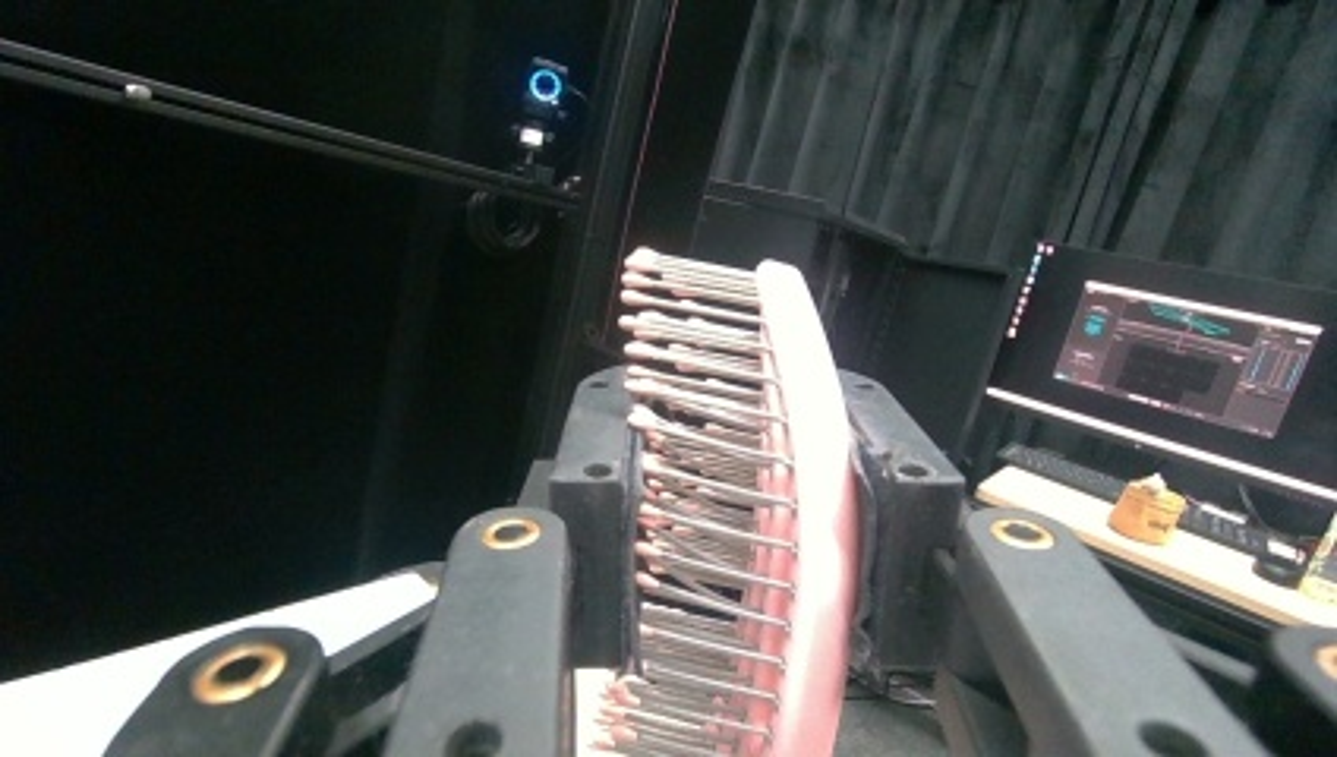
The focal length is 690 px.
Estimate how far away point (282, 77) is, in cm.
99.1
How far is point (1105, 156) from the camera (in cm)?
169.0
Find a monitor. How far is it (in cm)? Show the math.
Pixel: (1171, 354)
Edges: (1160, 451), (1214, 273)
Span in pixels = √((1214 - 1160)² + (451 - 273)²) = 186 px
Real span ≈ 34.5 cm
Depth = focal length × real span / span in pixels = 690 × 34.5 / 186 = 128.0 cm
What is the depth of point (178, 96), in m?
0.88
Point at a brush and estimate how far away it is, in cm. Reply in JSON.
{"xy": [783, 525], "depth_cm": 9.2}
